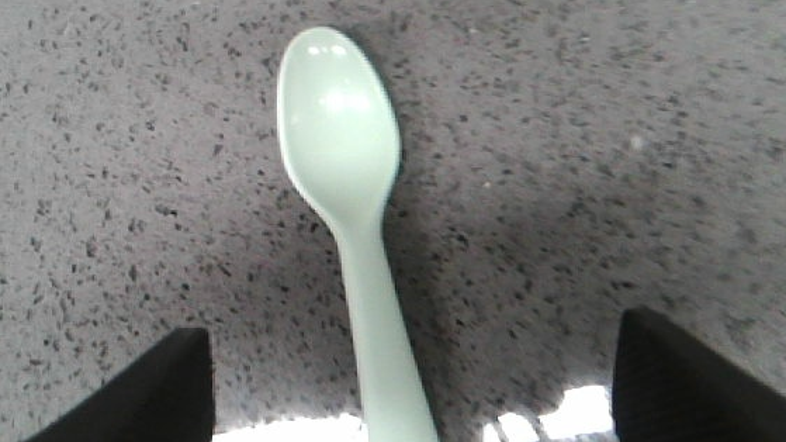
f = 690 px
With respect to the gripper tips, the lateral displacement of the spoon is 1.8 cm to the left.
For the arm to point straight at the spoon, its up/down shift in the gripper's own frame is 1.5 cm up.
